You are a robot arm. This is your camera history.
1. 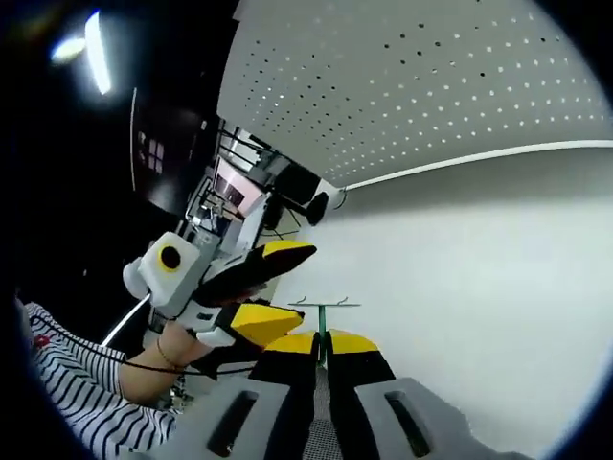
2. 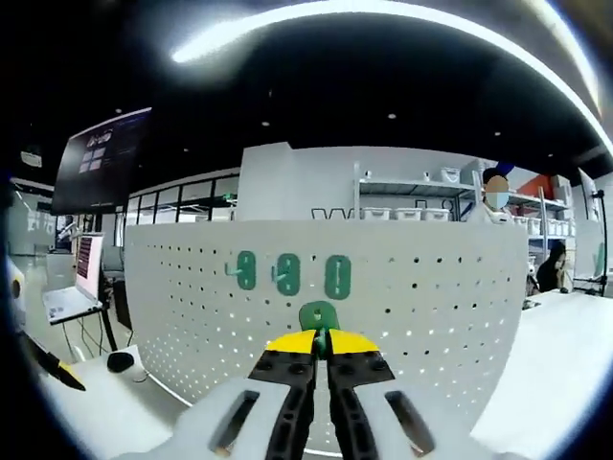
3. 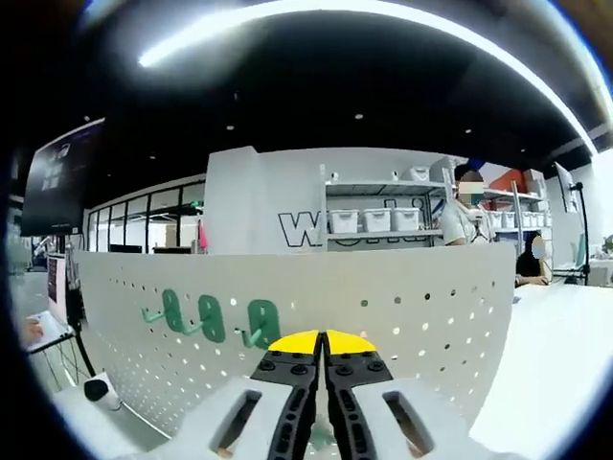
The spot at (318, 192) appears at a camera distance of 2.677 metres.
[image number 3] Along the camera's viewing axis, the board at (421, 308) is 0.138 metres out.
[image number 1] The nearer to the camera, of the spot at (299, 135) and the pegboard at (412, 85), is the pegboard at (412, 85).
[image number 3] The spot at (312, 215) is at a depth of 2.648 metres.
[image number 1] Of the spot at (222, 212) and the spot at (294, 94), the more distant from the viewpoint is the spot at (222, 212).
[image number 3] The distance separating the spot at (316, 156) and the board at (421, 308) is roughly 2.851 metres.
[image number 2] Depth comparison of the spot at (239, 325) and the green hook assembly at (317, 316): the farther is the spot at (239, 325).
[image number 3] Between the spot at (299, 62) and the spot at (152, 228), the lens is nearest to the spot at (299, 62).
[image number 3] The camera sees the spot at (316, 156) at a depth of 2.732 metres.
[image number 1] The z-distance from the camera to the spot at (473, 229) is 0.198 metres.
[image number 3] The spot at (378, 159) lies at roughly 2.697 metres from the camera.
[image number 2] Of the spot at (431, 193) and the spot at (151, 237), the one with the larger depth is the spot at (431, 193).
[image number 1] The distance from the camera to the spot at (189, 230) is 5.093 metres.
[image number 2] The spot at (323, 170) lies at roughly 2.778 metres from the camera.
